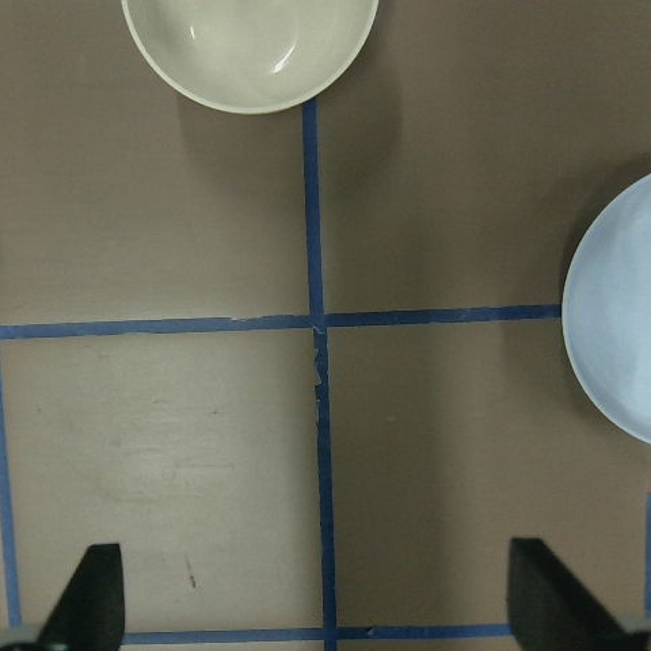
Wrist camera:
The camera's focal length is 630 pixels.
[request] How far ahead of the fingertips, along the approach axis, is the plate at 628,292? I need it in centimetres.
[reply] 33.8
[request] Which way and how far, horizontally and vertically, to line the fingers up with the plate at 628,292? I need it in centimetres.
[reply] 27.0 right and 4.8 up
